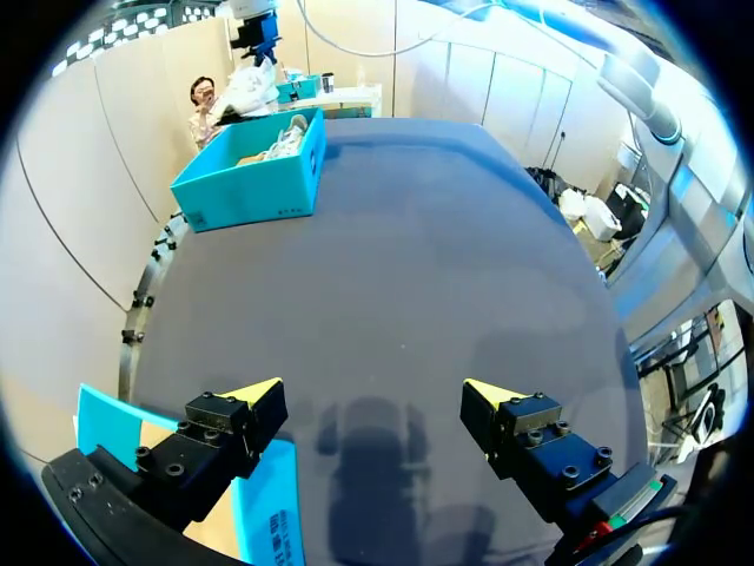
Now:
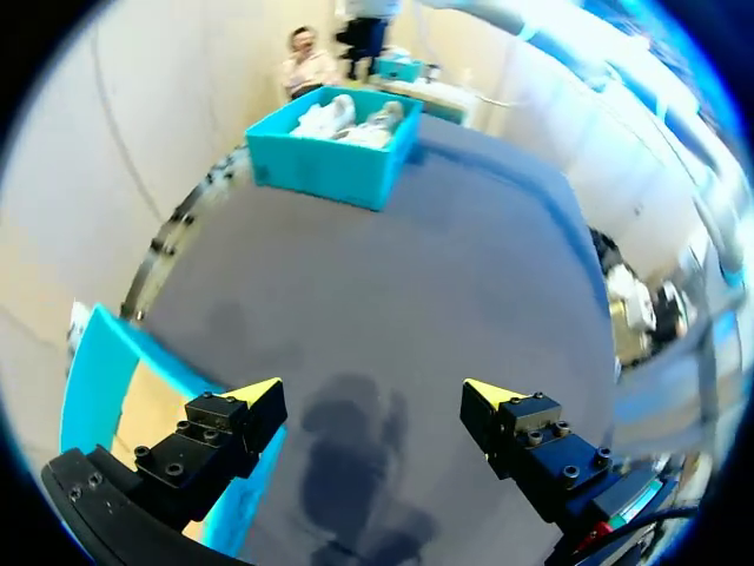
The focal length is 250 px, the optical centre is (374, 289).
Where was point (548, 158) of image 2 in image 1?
[463, 120]
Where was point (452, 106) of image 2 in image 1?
[358, 105]
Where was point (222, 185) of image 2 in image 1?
[168, 256]
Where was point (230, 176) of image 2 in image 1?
[173, 246]
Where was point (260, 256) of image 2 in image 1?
[218, 293]
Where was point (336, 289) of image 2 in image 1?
[295, 295]
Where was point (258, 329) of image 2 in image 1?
[236, 359]
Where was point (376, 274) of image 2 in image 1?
[328, 268]
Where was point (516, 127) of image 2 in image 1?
[424, 104]
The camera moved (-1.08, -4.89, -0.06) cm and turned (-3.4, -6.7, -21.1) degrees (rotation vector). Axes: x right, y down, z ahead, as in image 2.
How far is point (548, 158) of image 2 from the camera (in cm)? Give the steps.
In image 1: (463, 120)
Lens distortion: too large to triangulate
Estimated depth ≈ 154.1 cm
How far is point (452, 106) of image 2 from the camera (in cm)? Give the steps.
In image 1: (358, 105)
Lens distortion: too large to triangulate
Estimated depth ≈ 155.7 cm
